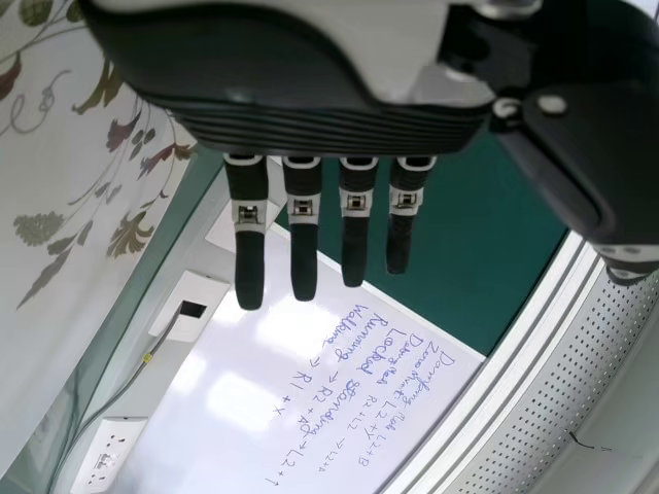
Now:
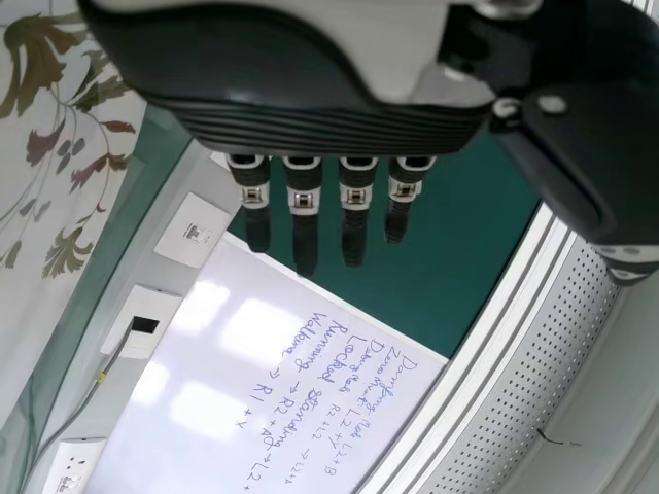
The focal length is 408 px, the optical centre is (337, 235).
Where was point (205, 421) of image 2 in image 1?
[244, 406]
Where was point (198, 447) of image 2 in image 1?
[236, 431]
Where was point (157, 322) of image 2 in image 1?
[204, 307]
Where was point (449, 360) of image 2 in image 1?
[486, 358]
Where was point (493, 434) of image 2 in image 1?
[526, 435]
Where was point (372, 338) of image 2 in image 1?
[411, 332]
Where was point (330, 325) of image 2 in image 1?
[370, 318]
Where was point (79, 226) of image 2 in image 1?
[143, 211]
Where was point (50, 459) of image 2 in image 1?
[91, 436]
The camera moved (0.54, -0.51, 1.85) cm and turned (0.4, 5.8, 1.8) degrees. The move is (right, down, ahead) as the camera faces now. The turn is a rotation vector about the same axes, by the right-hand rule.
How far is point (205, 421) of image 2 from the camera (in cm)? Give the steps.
Match in image 1: (244, 406)
Lens distortion: too large to triangulate
Depth by eye ≈ 63.3 cm
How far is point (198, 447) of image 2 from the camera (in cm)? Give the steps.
Match in image 1: (236, 431)
Lens distortion: too large to triangulate
Depth by eye ≈ 64.0 cm
